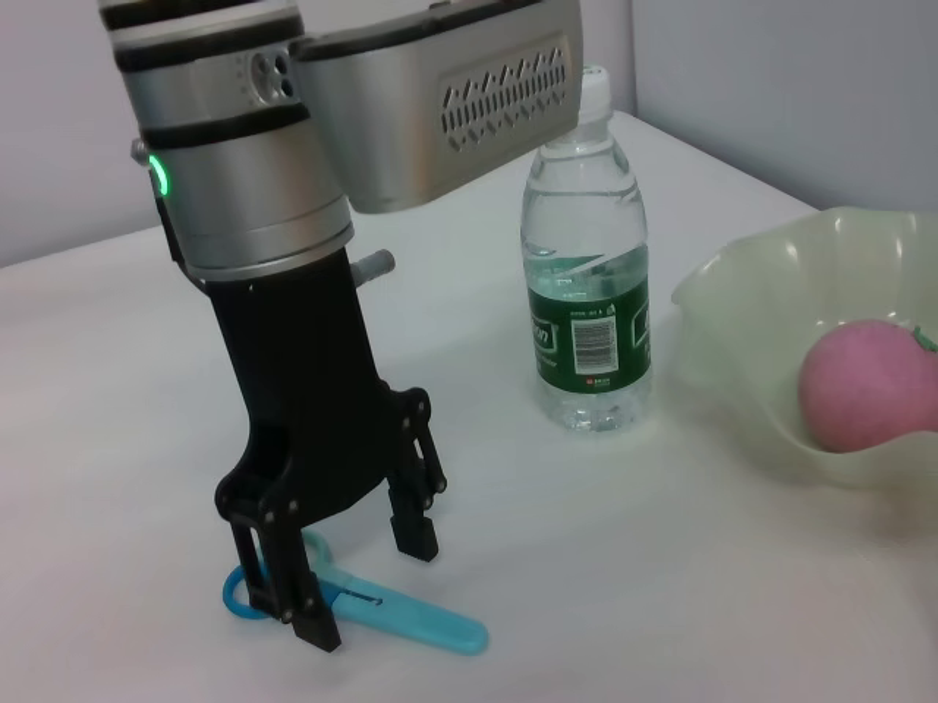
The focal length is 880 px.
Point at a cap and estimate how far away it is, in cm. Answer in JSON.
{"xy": [597, 94], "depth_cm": 37.8}
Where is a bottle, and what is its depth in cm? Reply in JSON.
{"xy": [584, 230], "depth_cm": 40.2}
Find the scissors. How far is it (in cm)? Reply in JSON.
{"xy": [356, 599], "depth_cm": 37.8}
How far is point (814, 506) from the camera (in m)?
0.399
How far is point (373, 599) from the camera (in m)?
0.377
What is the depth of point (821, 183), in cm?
65.8
